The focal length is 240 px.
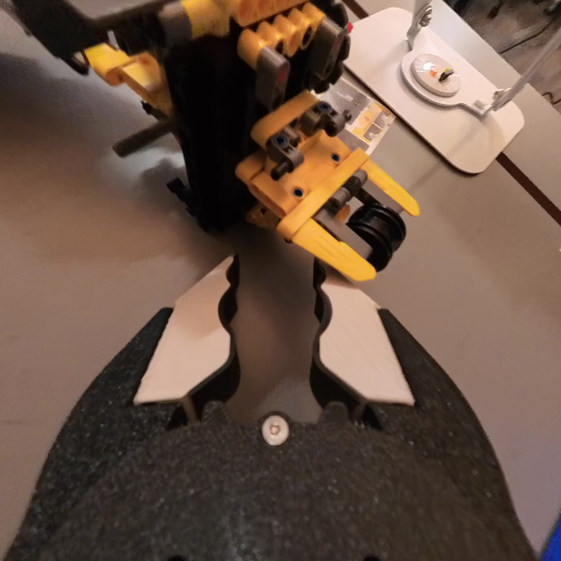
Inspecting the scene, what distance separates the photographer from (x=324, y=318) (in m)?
0.101

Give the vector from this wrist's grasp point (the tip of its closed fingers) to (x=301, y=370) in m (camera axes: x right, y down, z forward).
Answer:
(0.014, 0.074, 0.003)

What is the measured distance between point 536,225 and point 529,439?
205 millimetres

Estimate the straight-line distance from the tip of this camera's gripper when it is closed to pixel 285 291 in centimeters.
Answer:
2.8

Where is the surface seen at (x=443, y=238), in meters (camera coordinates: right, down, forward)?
(0.149, -0.038, 0.214)

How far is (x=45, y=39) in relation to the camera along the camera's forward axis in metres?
0.097

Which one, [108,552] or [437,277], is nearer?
[108,552]

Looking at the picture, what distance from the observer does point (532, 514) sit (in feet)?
0.516

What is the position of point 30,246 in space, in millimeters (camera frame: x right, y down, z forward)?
(-154, -21, 145)

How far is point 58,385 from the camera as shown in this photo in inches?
5.02

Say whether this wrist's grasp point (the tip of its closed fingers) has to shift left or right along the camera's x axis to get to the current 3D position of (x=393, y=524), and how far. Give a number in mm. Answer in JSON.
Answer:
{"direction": "right", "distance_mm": 19}

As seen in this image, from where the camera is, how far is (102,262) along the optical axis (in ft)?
0.493

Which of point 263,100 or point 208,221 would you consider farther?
point 208,221

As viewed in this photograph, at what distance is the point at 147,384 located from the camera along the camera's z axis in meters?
0.065

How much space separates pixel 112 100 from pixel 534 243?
404 millimetres

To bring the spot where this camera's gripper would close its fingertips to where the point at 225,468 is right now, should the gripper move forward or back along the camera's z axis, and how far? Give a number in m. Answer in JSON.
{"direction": "back", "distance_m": 0.107}

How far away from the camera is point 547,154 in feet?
0.934

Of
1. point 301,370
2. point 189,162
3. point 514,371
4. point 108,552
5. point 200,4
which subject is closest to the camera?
point 108,552

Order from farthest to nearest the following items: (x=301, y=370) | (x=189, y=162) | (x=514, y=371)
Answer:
(x=514, y=371) → (x=301, y=370) → (x=189, y=162)

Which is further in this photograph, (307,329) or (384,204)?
(307,329)

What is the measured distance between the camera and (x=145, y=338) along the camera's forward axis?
0.079 meters

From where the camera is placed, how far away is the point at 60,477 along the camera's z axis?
48mm

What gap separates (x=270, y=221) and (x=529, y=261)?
0.257 metres

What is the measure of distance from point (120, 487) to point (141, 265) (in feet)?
0.446

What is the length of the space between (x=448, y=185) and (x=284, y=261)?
19.3 cm

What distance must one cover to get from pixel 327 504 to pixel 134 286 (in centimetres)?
15.3

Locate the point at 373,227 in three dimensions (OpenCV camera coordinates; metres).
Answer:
(0.044, -0.025, 0.110)
